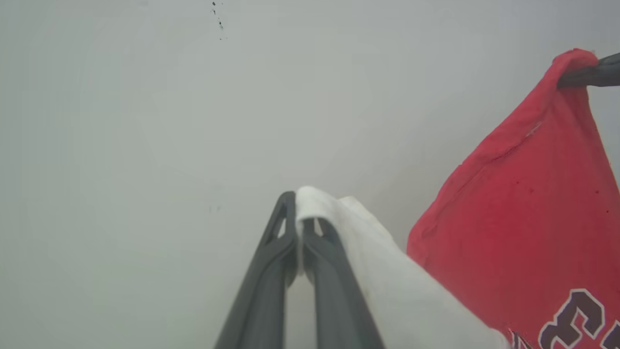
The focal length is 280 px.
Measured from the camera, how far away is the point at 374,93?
48.9cm

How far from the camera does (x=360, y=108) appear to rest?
492 mm

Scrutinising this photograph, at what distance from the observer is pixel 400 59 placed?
487mm

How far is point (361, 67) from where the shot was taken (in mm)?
476

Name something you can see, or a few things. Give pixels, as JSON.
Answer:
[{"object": "plain pale wall", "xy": [118, 123]}]
